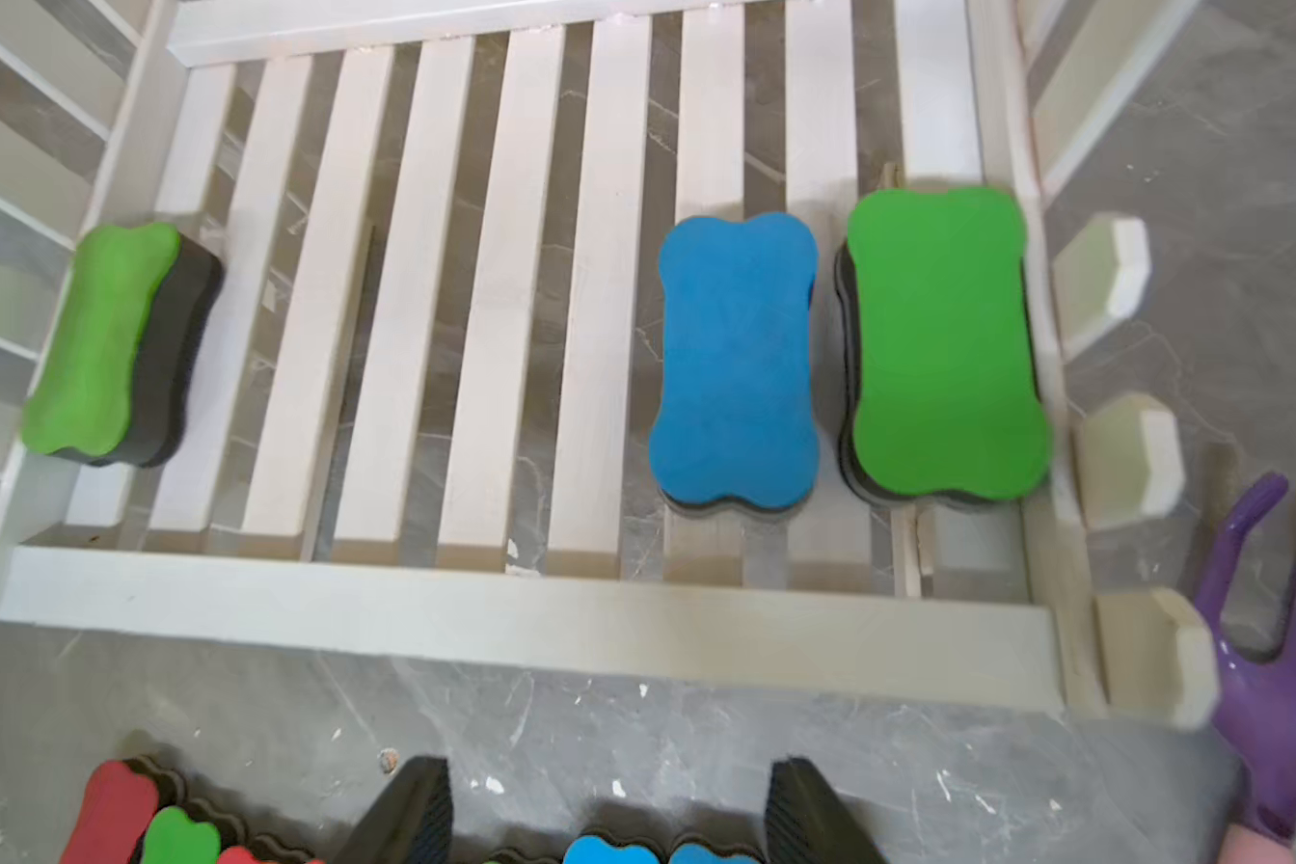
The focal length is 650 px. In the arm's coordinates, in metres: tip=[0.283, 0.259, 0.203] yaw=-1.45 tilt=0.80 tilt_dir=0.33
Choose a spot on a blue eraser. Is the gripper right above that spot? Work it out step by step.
Blue eraser: at (737, 362)
Going straight down, the gripper lands at: (697, 701)
Error right in the image ~ 0.024 m
Error up in the image ~ 0.081 m
Image right, in the arm's axes = (cos(yaw), sin(yaw)) = (cos(-1.45), sin(-1.45)) = (0.121, -0.993)
Image up, in the arm's axes = (-sin(yaw), cos(yaw)) = (0.993, 0.121)
Move = error right * image right + error up * image up = 0.024 * (0.121, -0.993) + 0.081 * (0.993, 0.121) = (0.083, -0.014) m
Goal = tip + move = (0.283, 0.259) + (0.083, -0.014) = (0.366, 0.245) m
Length of the move = sqrt(0.083**2 + (-0.014)**2) = 0.084 m
Lined up (within 0.02 m)? 0.084 >= 0.02, so no
